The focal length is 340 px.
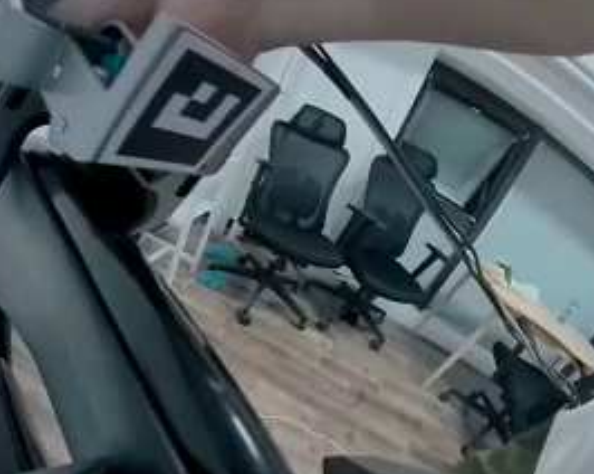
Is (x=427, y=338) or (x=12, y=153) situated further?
(x=427, y=338)

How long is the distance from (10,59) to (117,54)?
0.145 ft

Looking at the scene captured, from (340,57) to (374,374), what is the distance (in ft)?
6.810

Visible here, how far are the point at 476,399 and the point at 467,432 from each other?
0.405m

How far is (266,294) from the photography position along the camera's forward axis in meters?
2.127

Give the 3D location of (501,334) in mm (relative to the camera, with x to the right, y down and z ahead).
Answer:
(1866, 796, 2832)

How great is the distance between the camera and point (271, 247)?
1655 millimetres

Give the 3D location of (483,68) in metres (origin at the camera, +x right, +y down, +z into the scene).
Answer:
(1.302, -1.178, 2.222)

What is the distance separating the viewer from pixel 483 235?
275.6 centimetres

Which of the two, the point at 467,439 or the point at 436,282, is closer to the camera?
the point at 467,439

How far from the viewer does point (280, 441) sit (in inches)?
46.55

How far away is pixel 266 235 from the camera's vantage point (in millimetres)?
1636

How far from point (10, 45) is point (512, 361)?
92.18 inches

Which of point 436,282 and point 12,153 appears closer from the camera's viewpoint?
point 12,153

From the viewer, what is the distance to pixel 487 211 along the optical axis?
268.8 centimetres

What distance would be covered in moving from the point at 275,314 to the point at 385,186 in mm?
1099

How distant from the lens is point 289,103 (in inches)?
88.64

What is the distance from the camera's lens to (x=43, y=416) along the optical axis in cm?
76.8

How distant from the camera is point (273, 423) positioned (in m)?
1.246

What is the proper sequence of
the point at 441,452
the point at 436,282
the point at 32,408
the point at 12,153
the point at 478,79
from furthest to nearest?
the point at 436,282 → the point at 478,79 → the point at 441,452 → the point at 32,408 → the point at 12,153

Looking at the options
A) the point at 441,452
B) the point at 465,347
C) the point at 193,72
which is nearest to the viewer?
the point at 193,72

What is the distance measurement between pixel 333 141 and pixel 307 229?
0.599 meters

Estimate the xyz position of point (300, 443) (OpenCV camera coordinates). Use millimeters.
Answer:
(43, 837, 1223)
